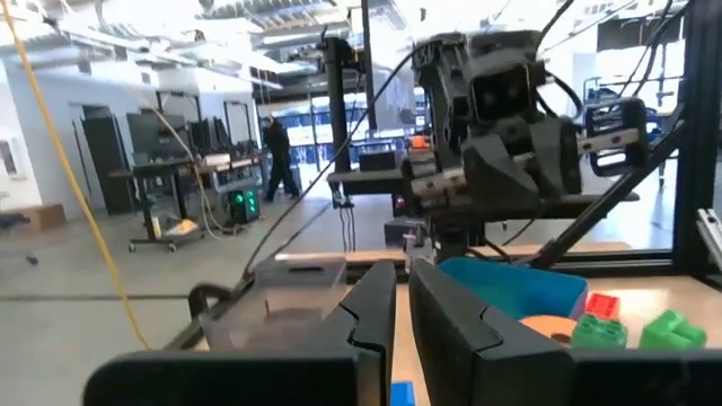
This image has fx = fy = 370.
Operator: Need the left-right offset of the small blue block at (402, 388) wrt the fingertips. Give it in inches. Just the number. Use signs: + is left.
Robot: -0.9
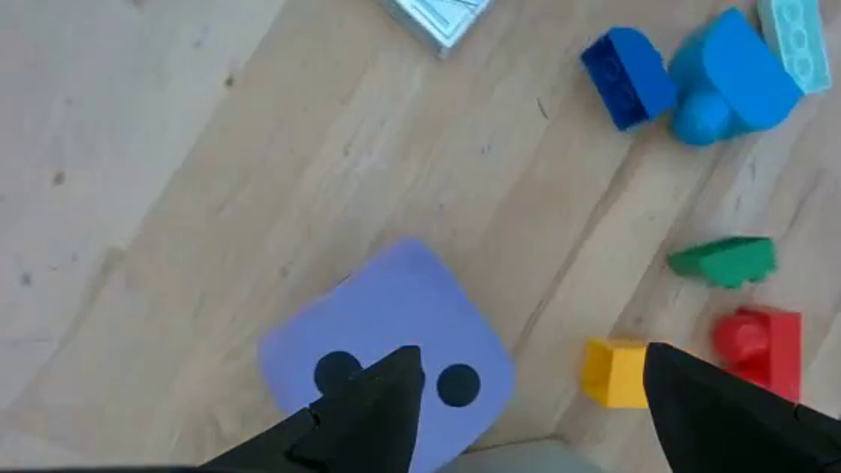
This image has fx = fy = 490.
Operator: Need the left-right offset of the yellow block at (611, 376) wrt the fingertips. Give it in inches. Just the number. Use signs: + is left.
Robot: -2.2
